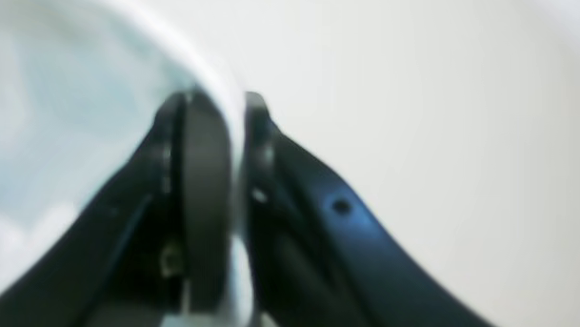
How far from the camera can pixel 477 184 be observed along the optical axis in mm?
385

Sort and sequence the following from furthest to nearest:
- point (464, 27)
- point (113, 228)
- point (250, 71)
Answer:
point (464, 27) > point (250, 71) > point (113, 228)

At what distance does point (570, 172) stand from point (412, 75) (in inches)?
6.12

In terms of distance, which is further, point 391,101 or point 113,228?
point 391,101

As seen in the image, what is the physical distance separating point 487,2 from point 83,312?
0.522m

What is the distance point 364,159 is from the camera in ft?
1.140

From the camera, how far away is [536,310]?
353 mm

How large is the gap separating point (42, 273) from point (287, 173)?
0.139 feet

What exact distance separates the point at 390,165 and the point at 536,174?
0.458 feet

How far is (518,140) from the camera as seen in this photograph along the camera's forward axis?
1.407ft

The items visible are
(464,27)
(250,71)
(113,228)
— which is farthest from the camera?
(464,27)

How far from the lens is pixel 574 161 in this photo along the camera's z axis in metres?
0.450

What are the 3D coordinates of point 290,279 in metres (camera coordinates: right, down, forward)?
(0.000, 0.020, 0.088)

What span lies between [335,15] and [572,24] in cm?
31.7

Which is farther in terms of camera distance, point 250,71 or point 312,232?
point 250,71

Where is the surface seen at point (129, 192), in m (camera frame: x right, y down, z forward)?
(-0.027, 0.005, 0.086)

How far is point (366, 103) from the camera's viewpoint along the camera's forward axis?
372 mm

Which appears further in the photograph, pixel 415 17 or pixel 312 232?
pixel 415 17

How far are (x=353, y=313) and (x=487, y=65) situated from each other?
436 millimetres

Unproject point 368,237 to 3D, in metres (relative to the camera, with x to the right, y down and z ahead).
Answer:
(0.011, 0.011, 0.077)

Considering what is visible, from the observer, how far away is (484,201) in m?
0.381

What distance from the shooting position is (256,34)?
353 mm

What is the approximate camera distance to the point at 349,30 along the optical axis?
398 mm
